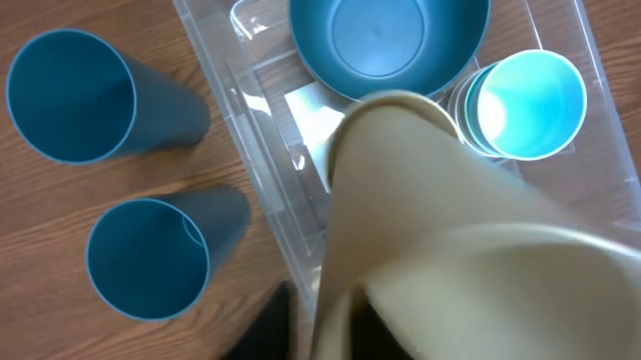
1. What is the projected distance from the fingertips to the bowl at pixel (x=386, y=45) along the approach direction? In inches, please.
11.8 inches
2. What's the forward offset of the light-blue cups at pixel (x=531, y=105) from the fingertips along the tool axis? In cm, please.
20.1 centimeters
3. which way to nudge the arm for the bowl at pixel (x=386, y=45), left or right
right
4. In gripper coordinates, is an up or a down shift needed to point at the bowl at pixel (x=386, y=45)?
up
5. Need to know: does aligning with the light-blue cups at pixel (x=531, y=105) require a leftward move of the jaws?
no
